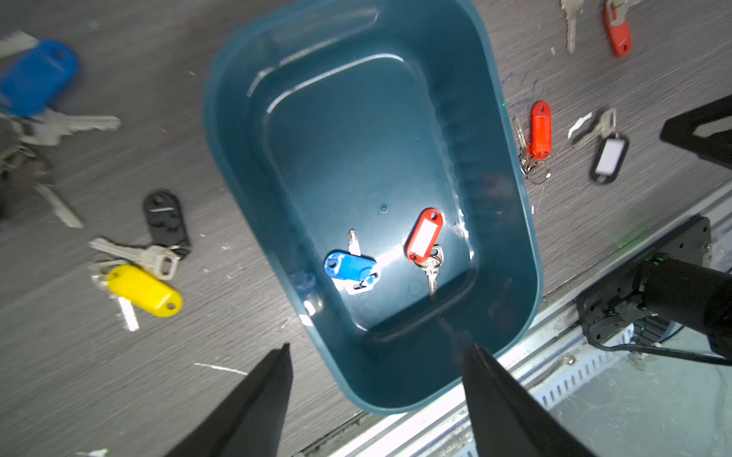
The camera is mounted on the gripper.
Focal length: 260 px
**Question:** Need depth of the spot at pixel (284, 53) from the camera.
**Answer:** about 15.3 centimetres

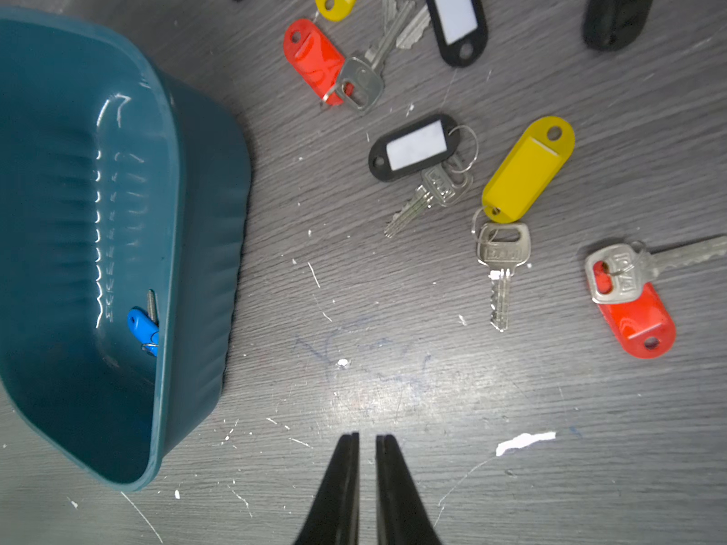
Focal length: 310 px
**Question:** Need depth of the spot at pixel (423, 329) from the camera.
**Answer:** about 17.7 centimetres

